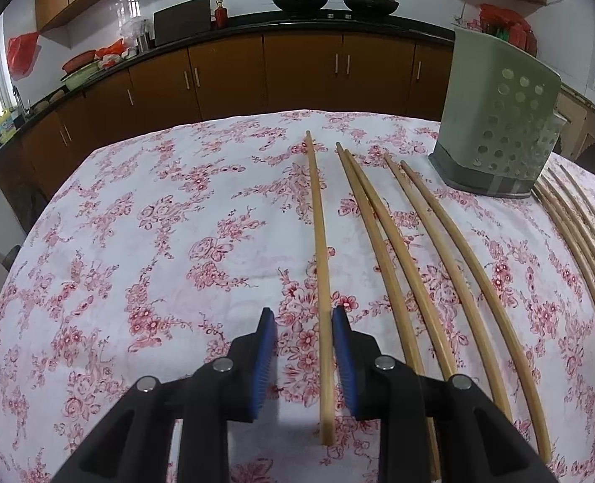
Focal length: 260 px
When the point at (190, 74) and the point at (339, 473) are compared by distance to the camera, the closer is the point at (339, 473).
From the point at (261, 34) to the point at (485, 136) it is 124.5 cm.
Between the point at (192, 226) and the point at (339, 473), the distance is 18.0 cm.
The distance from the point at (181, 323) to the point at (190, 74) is 140.0 cm.
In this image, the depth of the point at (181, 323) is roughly 13.0 cm.
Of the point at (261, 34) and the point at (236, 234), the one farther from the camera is the point at (261, 34).
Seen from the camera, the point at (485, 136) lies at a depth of 15.9 cm.
